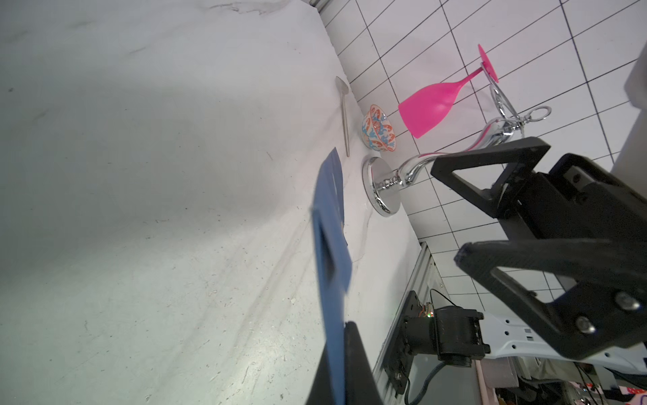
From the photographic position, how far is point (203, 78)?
0.297 metres

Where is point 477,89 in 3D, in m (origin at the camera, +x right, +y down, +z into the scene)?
(0.353, -0.250, 0.540)

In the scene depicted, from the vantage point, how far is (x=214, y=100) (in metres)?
0.300

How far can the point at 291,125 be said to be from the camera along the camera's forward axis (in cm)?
40.4

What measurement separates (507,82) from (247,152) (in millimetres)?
576

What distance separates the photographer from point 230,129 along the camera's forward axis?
12.07 inches

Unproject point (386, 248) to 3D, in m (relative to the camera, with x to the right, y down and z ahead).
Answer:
(0.135, 0.102, 0.534)

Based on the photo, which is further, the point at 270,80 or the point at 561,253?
the point at 270,80

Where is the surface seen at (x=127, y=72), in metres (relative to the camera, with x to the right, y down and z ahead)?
(-0.208, -0.125, 0.232)

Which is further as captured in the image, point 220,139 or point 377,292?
point 377,292

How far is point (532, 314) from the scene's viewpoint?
11.9 cm

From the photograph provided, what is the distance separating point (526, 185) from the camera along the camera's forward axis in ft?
0.609

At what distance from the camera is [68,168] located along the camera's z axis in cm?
18.3

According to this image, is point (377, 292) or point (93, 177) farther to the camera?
point (377, 292)

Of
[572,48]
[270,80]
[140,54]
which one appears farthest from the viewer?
[572,48]

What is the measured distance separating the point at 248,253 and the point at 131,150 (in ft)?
0.499

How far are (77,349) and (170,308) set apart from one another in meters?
0.057

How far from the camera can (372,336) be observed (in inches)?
16.09

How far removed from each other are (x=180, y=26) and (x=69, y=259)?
11.03 inches

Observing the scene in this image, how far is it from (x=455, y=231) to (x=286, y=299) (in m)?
0.567

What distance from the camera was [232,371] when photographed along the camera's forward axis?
0.755 feet

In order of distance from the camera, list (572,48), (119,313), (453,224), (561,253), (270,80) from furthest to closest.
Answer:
(453,224)
(572,48)
(270,80)
(119,313)
(561,253)

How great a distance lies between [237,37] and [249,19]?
0.063m
